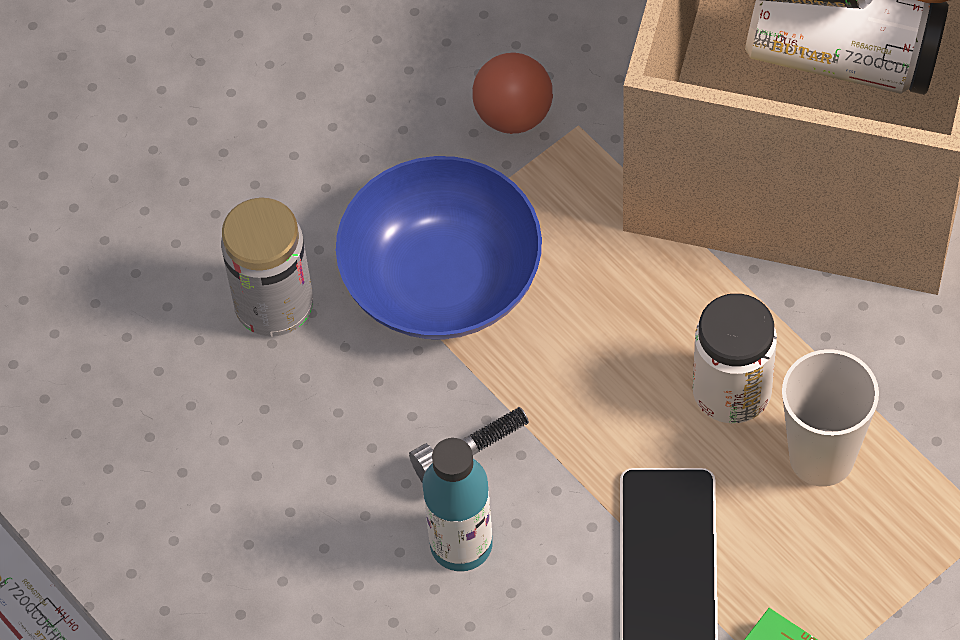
Seen from the camera, the jar located at (852, 41) lies at a depth of 2.54 metres.
The estimated distance from pixel (917, 204) to the bowl located at (439, 247) is 0.40 metres.
The real-world distance between the bottle located at (457, 507) and pixel (524, 289) is approximately 0.23 metres.
The camera sees pixel (556, 603) at a depth of 2.45 metres.
